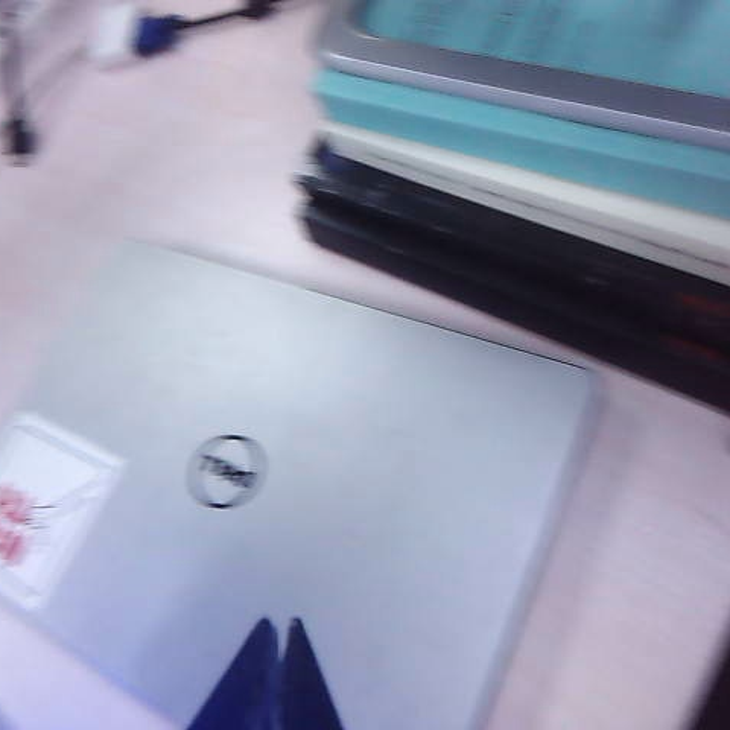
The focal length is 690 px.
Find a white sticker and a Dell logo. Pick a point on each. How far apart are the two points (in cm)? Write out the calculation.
White sticker: pixel (19, 528), depth ≈ 39.8 cm
Dell logo: pixel (225, 472), depth ≈ 36.8 cm
Offset in the image plane ≈ 12.9 cm
Depth offset = 39.8 − 36.8 = 3.0 cm
Straight-line distance = √(offset in the image plane² + depth offset²) = √(12.9² + 3.0²) = 13.2 cm
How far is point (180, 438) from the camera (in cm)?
38.6
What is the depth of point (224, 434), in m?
0.38
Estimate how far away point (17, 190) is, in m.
0.56
